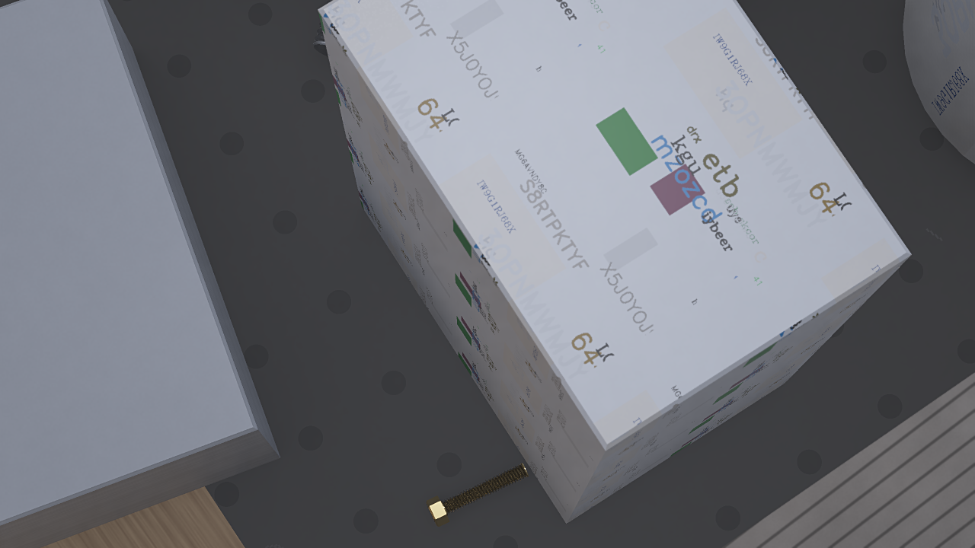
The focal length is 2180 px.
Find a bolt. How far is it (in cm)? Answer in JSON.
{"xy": [473, 494], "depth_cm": 53.9}
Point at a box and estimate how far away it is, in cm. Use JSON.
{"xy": [604, 214], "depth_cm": 39.1}
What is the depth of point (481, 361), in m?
0.502
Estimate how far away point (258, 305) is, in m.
0.553
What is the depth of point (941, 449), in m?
1.216
